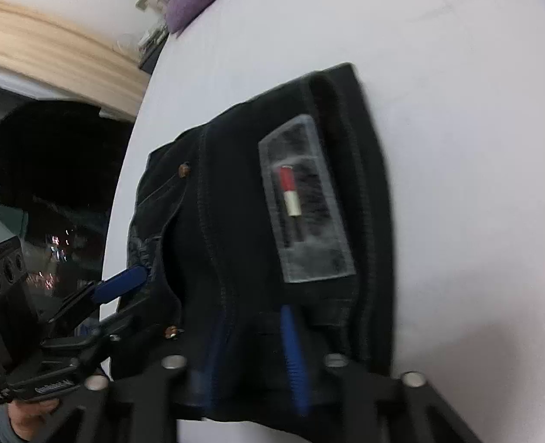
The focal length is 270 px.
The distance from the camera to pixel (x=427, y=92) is 13.6 centimetres.
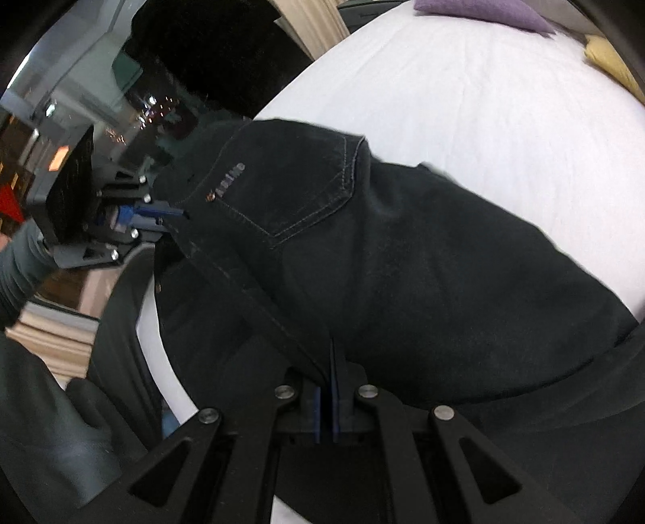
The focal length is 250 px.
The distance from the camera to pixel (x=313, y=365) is 9.5 centimetres.
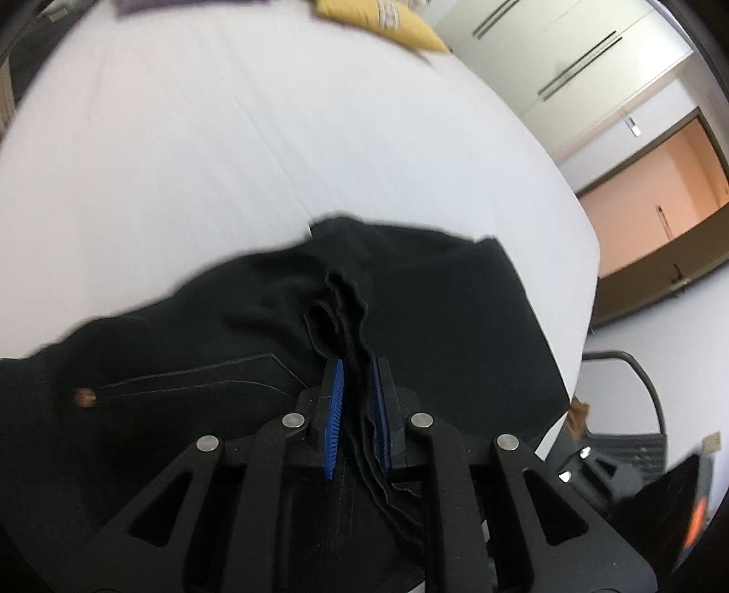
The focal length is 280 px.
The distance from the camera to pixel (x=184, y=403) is 10.2 centimetres.
